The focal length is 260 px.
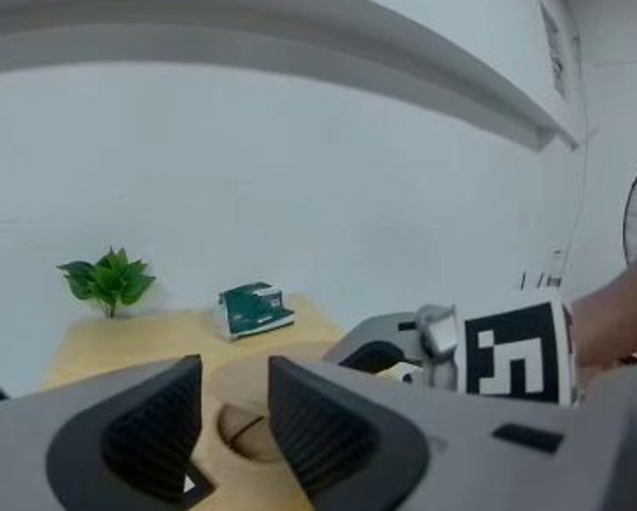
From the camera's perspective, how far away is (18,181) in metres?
0.310

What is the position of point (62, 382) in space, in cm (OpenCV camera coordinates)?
(-41.6, 24.1, 29.7)

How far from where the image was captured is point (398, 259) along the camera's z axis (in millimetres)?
949

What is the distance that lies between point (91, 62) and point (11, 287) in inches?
22.39

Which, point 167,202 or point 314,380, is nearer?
point 314,380

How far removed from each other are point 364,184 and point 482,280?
99.5 centimetres

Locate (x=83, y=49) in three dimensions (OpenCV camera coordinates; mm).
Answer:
(-466, -439, 307)

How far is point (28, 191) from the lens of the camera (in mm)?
331

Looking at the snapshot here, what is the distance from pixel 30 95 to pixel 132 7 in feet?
0.997

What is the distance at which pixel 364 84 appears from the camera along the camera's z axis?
0.697 metres

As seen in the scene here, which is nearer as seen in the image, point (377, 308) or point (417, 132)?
point (417, 132)

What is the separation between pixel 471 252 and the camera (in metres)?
1.230

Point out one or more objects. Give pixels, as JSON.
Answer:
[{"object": "box", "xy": [240, 431]}]

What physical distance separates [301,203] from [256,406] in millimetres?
544

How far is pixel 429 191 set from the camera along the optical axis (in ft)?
3.120

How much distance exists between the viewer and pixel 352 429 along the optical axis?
0.254 ft

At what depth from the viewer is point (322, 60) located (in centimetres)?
60.9

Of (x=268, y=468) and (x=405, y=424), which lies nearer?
(x=405, y=424)
